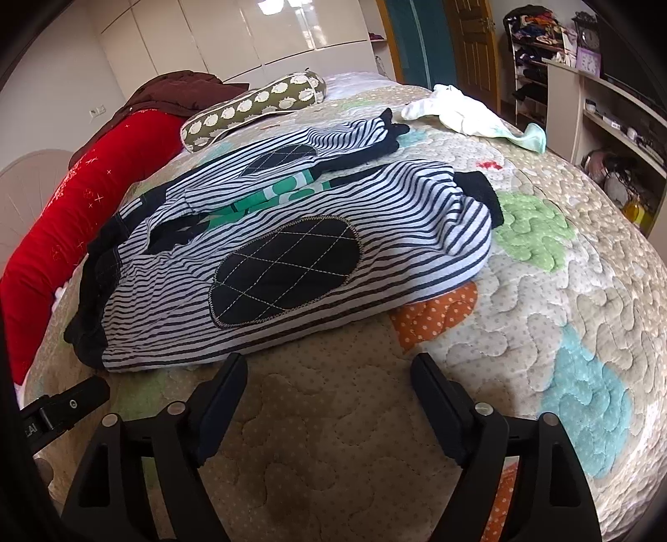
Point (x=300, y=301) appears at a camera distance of 13.6 centimeters.
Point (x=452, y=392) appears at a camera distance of 7.7 centimeters.
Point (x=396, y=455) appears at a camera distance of 8.4 centimeters.
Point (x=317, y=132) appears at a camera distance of 27.6 centimeters.
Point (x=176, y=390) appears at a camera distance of 12.7 centimeters.
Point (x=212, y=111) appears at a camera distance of 50.1 centimeters.
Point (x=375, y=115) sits 32.8 centimeters from the camera.
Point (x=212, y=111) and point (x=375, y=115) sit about 45.4 centimeters from each other.
